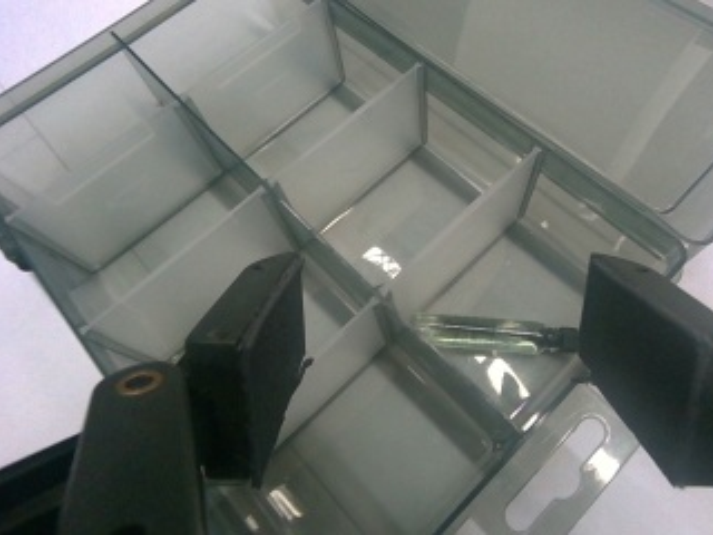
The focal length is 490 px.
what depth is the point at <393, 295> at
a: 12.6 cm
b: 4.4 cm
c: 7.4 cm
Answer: a: 12.6 cm
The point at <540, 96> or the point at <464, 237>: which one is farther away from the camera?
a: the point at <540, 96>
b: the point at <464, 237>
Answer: a: the point at <540, 96>
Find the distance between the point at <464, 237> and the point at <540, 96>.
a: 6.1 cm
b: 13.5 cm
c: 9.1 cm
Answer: c: 9.1 cm
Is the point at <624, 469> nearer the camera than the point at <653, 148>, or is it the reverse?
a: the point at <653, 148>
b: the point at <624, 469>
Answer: b: the point at <624, 469>
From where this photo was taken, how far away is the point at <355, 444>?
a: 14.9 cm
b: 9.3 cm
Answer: a: 14.9 cm
